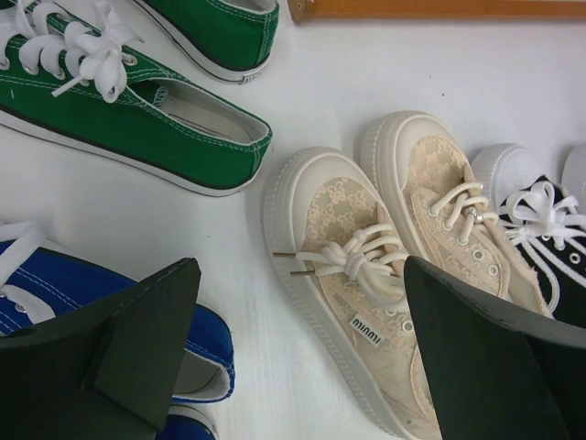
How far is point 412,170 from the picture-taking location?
11.74 inches

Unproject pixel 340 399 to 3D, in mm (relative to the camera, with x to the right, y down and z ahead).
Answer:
(35, 148, 294)

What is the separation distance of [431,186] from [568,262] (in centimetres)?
14.9

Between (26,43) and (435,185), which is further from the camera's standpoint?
(435,185)

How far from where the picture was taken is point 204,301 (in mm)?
272

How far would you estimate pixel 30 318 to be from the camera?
184mm

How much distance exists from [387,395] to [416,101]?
0.914ft

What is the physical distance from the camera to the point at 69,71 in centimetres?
20.9

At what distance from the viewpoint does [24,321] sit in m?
0.184

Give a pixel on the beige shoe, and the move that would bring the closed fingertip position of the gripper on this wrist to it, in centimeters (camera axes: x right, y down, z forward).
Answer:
(353, 302), offset (3.8, 3.8, 10.1)

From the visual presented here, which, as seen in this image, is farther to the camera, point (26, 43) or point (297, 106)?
point (297, 106)

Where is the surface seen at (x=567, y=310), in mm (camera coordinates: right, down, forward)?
(245, 82, 322)

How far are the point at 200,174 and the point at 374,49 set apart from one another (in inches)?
9.02

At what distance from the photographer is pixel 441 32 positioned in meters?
0.393

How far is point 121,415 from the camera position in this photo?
0.087 metres

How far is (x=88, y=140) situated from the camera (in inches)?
9.55

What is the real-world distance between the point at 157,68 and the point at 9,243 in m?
0.135
